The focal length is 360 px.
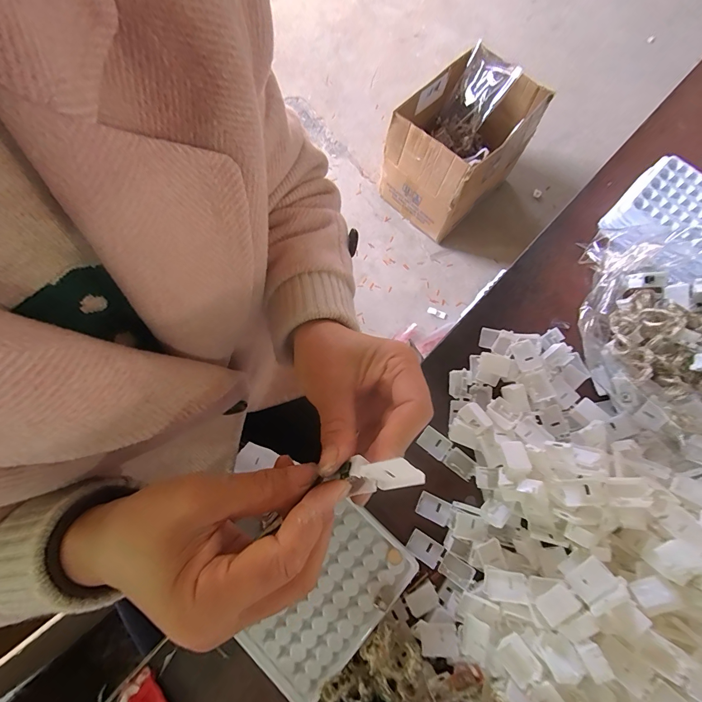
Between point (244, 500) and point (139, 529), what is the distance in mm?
49

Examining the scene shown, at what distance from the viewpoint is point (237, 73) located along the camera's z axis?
18.7cm

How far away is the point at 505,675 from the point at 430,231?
1089mm

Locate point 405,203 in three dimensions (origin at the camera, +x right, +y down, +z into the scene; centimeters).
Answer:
(17.3, -46.9, 114.6)

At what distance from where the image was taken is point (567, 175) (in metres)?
1.33

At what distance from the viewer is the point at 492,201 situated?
127.9 cm

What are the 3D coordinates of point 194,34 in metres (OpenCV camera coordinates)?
(-0.075, -0.152, 0.174)

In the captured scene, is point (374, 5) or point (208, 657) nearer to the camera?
point (208, 657)

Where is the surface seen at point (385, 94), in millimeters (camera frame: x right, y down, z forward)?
(127, -954, 1340)

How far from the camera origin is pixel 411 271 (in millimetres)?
1175

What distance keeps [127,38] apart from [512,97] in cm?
118.8

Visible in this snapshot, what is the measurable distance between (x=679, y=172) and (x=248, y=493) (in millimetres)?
498

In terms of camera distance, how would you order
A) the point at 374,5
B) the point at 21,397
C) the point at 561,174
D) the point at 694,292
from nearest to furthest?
the point at 21,397 → the point at 694,292 → the point at 561,174 → the point at 374,5

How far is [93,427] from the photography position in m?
0.19

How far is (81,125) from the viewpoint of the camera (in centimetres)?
14.6

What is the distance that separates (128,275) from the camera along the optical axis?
19.0cm

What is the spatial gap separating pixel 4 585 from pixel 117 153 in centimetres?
22.8

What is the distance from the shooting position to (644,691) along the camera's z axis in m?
0.23

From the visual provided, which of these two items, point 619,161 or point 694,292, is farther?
point 619,161

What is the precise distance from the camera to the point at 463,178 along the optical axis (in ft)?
3.04

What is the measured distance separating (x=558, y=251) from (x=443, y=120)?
0.95 m

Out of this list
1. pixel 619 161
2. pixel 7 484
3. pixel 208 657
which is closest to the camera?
pixel 7 484

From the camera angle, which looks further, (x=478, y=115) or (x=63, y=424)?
(x=478, y=115)
